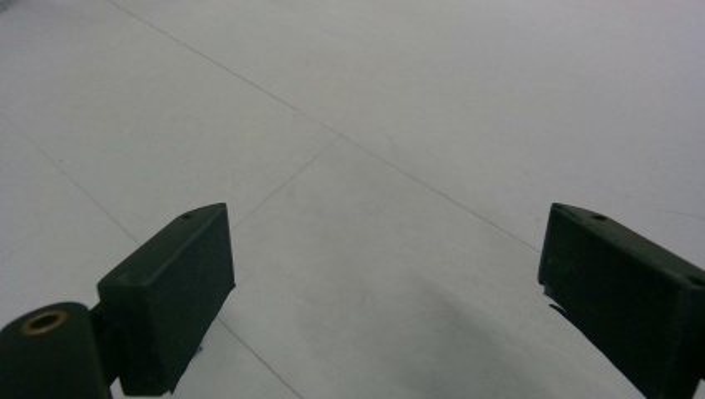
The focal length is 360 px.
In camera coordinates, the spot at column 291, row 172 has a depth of 0.159m.
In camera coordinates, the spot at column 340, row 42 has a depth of 0.219m.
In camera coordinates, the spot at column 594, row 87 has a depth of 0.206m.
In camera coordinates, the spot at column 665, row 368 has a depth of 0.061m.
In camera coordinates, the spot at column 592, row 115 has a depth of 0.191m.
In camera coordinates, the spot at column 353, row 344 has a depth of 0.118m.
